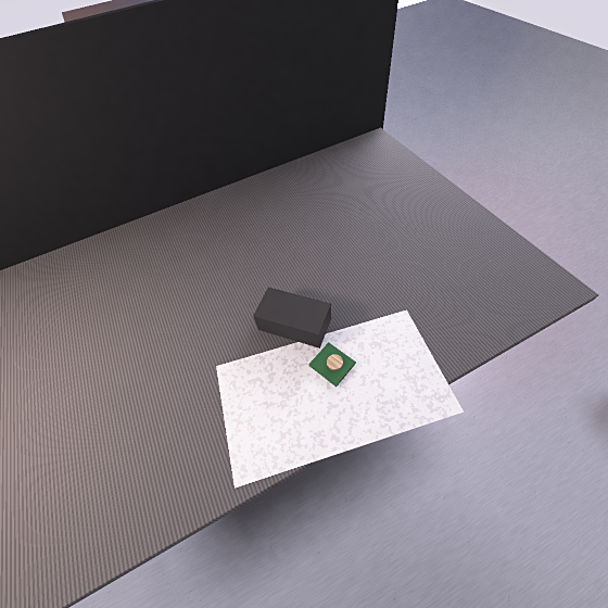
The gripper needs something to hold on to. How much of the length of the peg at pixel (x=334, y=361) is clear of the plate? 8 mm.
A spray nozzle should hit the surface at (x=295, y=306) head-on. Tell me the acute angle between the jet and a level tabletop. 90 deg.
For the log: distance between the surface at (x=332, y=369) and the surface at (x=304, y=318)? 143 mm.
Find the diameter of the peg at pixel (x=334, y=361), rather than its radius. 39 mm.
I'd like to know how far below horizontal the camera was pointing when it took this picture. 56 deg.
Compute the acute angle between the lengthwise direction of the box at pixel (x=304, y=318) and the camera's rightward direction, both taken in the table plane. 21 deg.
